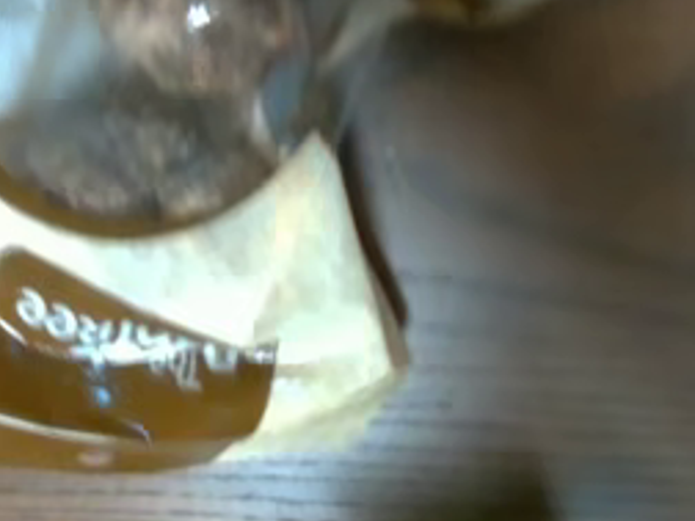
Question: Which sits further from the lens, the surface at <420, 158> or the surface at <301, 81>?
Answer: That would be the surface at <420, 158>.

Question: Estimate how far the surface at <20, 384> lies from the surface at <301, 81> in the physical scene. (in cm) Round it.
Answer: Around 9 cm, point to point.

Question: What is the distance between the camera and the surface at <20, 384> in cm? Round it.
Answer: Roughly 20 cm.

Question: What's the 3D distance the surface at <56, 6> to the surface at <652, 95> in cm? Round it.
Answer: Around 15 cm, point to point.

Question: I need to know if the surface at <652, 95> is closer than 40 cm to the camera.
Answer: yes

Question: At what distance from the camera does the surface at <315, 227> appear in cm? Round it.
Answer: Somewhere near 19 cm.

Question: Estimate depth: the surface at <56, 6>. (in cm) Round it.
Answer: 19 cm, roughly.

